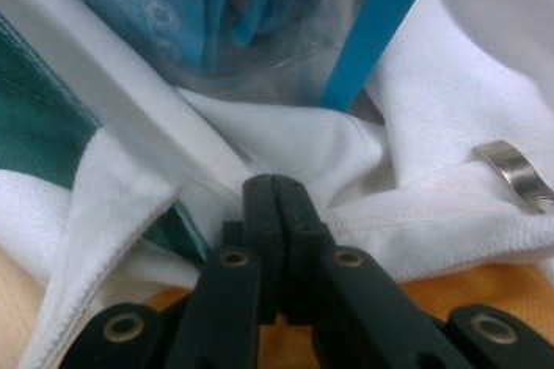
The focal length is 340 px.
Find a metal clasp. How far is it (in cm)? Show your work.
Position in the image: (520, 175)
Edges: (489, 144), (549, 206)
Size in pixels = sqrt((549 - 489)**2 + (206 - 144)**2) = 86 px
Physical size ~ 3.5 cm
Distance = focal length * physical size / size in pixels = 340 * 3.5 / 86 = 13.8 cm
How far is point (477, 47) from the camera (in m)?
0.177
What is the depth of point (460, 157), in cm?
15.2
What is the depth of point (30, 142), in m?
0.119
